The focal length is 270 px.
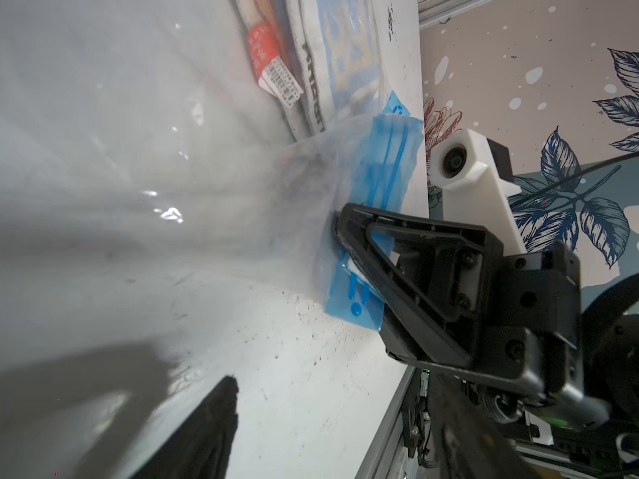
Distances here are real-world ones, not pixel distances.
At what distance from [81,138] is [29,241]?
0.091 feet

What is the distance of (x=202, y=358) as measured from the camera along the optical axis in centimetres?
10.9

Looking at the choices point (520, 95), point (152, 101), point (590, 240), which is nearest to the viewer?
point (152, 101)

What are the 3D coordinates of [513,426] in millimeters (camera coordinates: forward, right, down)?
(250, 185, 167)

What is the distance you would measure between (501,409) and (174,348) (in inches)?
5.84

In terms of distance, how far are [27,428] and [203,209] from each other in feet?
0.235

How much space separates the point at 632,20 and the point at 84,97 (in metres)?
0.863

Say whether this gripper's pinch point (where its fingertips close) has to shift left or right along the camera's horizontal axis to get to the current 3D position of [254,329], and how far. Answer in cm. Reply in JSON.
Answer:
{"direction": "left", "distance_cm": 3.6}

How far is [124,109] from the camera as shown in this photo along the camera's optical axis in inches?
3.35

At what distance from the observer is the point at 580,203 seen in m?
0.527

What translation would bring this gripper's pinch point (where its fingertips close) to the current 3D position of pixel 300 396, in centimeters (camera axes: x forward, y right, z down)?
(6.9, -1.6, 4.0)

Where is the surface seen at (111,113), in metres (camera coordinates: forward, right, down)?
(0.082, -0.061, -0.035)

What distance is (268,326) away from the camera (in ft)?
0.466

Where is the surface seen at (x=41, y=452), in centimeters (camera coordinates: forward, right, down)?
(7.1, -6.9, 5.0)

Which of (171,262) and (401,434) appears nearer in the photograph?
(171,262)

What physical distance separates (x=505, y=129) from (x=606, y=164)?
7.63 inches

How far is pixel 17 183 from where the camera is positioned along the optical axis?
0.066 m

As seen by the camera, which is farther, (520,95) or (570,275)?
(520,95)

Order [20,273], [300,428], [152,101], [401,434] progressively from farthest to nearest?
1. [401,434]
2. [300,428]
3. [152,101]
4. [20,273]

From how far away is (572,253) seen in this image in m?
0.117

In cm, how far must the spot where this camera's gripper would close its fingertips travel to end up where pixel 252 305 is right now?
5.5

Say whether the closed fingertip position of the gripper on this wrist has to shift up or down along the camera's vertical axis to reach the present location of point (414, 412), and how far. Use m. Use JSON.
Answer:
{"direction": "down", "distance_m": 0.175}

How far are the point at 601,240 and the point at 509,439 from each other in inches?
27.09

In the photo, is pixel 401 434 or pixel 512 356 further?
pixel 401 434

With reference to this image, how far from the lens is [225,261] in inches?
4.68

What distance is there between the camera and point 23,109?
67 mm

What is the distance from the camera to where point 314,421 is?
0.178 metres
